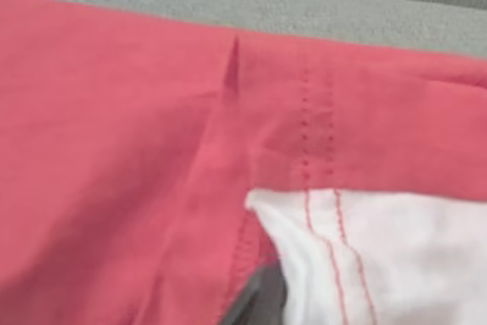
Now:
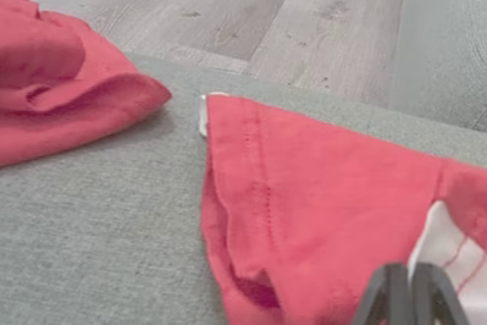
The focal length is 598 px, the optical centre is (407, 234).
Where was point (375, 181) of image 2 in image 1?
[97, 76]
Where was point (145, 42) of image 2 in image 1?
out of view
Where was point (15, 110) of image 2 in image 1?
out of view
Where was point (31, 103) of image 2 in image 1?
out of view
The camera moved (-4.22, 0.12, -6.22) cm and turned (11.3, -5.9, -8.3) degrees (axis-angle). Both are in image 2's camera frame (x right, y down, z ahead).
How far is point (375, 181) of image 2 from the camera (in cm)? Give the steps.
Same point in image 1: (97, 76)
Lens distortion: small
Without the rotation = (97, 76) rotated by (-11.3, 5.9, 8.3) degrees = (196, 166)
Shift in x = 196 - 375 = -179 px
Pixels from centre = 196 - 407 = -211 px
Depth = (focal length · move right - pixels from centre · move ahead) / shift = (598 · (-4.22) - (-211) · (-6.22)) / (-179) = (-2523.56 - 1312.42) / (-179) = -3835.98 / (-179) = 21.4 cm
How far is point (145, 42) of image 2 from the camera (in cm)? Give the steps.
Same point in image 1: out of view, so can't triangulate
Depth by eye ≈ 105.0 cm
